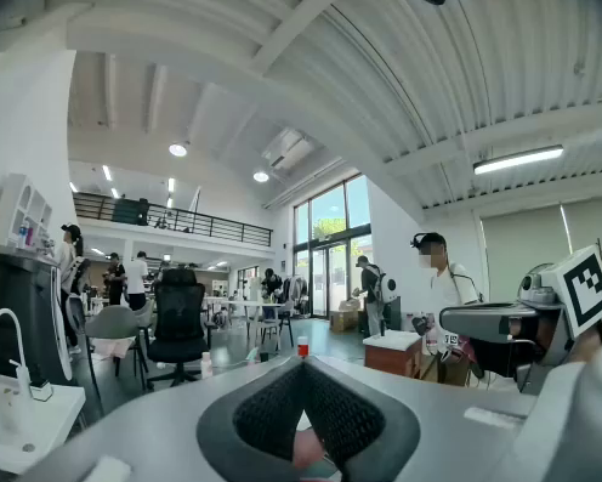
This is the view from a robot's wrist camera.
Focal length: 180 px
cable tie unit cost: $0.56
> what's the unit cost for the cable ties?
The cable ties cost $0.56 each.
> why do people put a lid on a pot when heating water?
The lid traps heat and steam, so the water boils faster.
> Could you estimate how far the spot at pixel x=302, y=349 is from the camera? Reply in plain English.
About 0.88 m from the camera.
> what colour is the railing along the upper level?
The railing is black.
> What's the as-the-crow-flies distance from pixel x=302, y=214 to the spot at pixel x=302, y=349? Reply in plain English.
My estimate is 6.37 m.
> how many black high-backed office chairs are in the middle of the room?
Just one
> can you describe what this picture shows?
A wide-angle view of a bright, high-ceilinged workspace with people standing around, chairs, tall windows, an upper level with a railing, and a dark gripper in the foreground.
